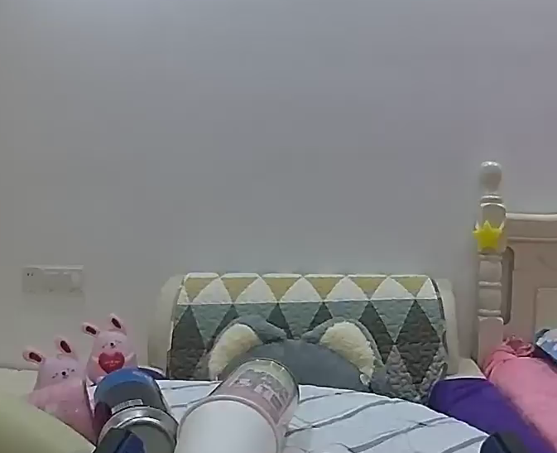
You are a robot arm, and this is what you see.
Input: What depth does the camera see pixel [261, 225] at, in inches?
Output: 54.1
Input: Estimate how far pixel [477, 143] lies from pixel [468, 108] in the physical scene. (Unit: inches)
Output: 3.9
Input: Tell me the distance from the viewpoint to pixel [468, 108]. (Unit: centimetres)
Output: 128.5
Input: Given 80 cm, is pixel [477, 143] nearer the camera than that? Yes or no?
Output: no
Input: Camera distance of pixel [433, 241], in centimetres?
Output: 129.8
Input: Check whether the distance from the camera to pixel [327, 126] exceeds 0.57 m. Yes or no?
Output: yes
